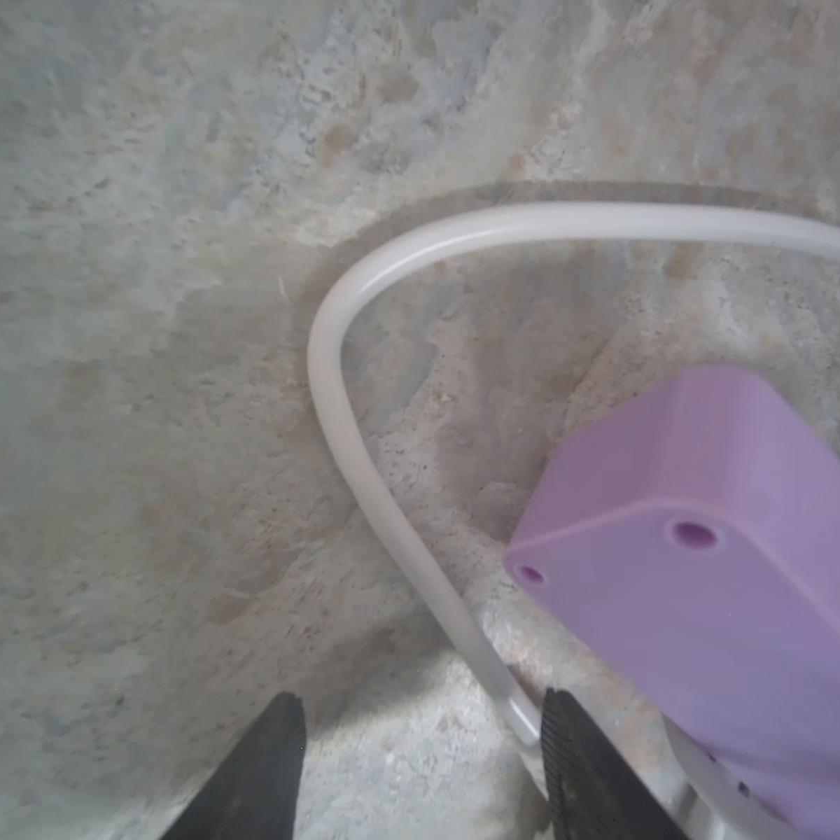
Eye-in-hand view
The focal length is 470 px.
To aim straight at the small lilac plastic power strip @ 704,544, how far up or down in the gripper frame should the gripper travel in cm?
Up 4.7 centimetres.
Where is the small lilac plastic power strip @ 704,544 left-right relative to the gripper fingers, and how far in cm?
Right 3.8 centimetres.
